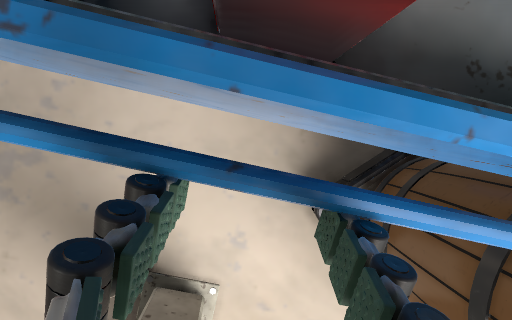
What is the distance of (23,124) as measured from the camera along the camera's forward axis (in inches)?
5.15

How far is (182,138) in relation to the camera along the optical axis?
999 mm

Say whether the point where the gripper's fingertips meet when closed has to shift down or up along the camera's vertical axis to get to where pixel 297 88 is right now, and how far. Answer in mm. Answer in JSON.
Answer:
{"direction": "up", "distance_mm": 48}

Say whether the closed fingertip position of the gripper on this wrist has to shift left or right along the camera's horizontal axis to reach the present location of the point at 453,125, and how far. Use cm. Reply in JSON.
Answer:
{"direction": "right", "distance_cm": 6.6}

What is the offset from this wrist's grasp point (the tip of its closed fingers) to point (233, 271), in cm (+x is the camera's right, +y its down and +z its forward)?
(-6.6, 30.8, 89.2)

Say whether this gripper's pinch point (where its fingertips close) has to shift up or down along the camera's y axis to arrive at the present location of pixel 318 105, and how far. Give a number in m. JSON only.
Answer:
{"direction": "up", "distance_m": 0.043}

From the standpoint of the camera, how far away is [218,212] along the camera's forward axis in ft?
3.35

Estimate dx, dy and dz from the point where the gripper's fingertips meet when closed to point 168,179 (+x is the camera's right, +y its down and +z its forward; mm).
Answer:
(-34, -17, -11)

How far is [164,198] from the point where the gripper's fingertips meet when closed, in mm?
42

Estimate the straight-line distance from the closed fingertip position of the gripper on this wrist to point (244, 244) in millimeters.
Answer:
916

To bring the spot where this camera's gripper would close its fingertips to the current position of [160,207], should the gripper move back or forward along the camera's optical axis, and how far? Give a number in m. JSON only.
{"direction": "back", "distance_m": 0.031}

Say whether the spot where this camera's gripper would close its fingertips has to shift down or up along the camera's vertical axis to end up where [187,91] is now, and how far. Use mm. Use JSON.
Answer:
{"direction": "up", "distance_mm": 55}

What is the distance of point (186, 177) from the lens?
5.39 inches

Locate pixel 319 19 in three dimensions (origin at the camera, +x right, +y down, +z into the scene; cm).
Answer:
(3.0, -6.6, 16.4)

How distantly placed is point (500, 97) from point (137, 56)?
0.840ft

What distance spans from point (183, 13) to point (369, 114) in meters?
0.17

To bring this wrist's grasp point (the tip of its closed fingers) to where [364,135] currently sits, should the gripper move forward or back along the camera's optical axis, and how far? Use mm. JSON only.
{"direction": "forward", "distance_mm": 28}

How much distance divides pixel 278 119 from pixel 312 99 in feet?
0.30

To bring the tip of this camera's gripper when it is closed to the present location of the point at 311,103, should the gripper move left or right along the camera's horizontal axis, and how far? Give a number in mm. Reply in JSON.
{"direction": "right", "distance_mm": 19}

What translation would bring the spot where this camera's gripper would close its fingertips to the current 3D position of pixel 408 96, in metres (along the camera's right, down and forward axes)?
(0.050, -0.046, -0.034)
